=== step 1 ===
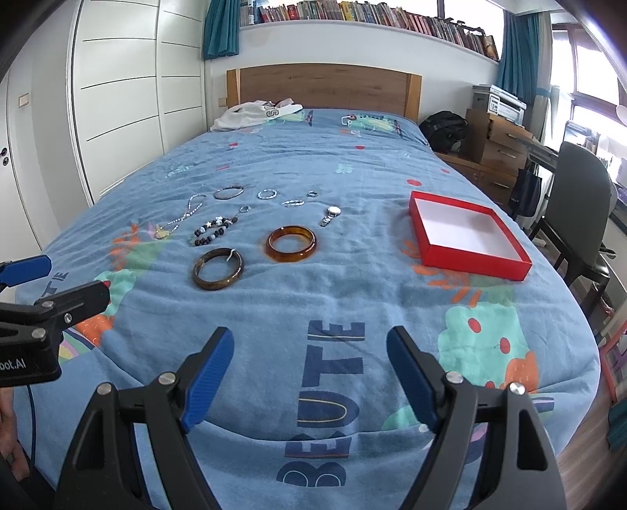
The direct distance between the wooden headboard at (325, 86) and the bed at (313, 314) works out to 185.0 cm.
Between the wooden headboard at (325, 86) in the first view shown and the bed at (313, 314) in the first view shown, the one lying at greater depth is the wooden headboard.
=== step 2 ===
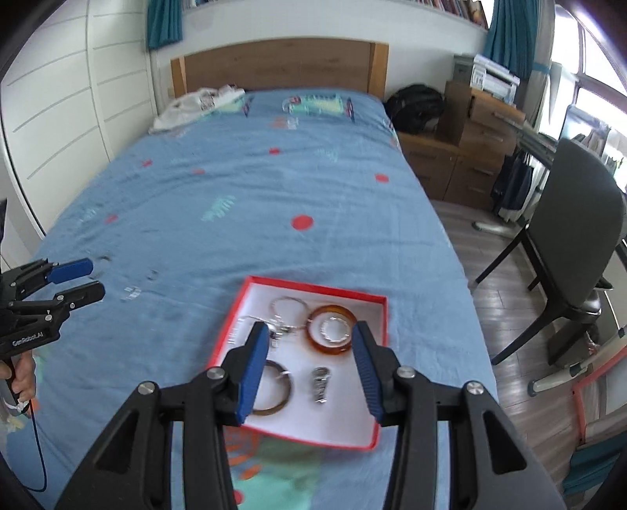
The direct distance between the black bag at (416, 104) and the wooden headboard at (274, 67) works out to 93.3 cm.
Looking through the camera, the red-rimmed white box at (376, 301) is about 32.4 cm away.
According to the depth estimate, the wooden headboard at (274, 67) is 118.3 cm from the camera.
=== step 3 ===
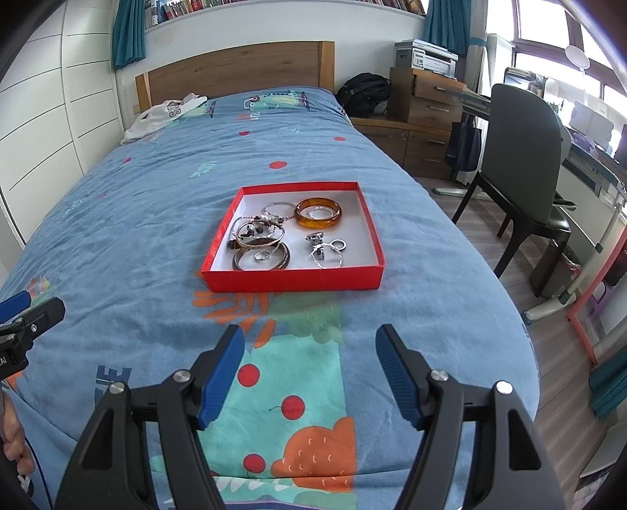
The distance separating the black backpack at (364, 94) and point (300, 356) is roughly 164.5 cm.
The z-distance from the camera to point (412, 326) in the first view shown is 24.6 cm.
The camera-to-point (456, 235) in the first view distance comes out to 39.2 cm.
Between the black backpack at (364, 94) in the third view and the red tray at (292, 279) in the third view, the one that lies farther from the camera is the black backpack.
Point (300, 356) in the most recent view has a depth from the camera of 21.4 cm.
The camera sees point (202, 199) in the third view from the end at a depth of 48.0 cm.
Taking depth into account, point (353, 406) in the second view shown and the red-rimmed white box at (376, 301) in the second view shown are 14.6 cm apart.
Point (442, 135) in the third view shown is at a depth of 138.7 cm.
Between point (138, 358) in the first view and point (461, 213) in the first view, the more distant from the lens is point (461, 213) in the first view.
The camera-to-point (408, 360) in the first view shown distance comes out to 8.5 cm.
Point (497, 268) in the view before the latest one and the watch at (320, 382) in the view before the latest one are 131.5 cm apart.
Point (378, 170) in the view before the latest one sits 66.6 cm from the camera.
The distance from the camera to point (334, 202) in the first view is 45.7 cm.
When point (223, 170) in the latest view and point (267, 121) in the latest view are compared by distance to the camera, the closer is point (223, 170) in the latest view.
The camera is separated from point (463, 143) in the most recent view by 118.6 cm.
